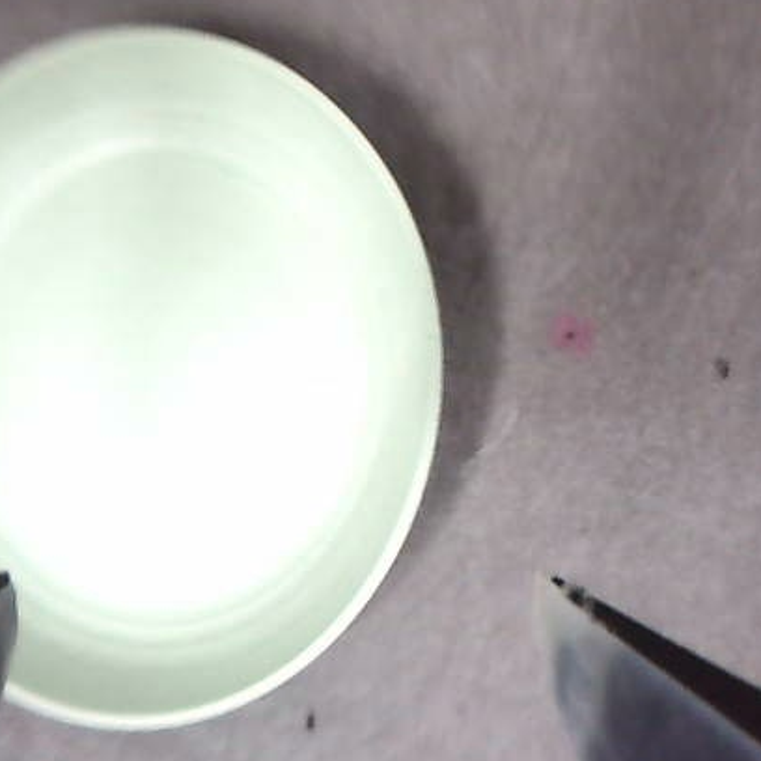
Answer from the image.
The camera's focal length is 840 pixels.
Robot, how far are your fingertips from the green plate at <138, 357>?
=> 6.1 in.
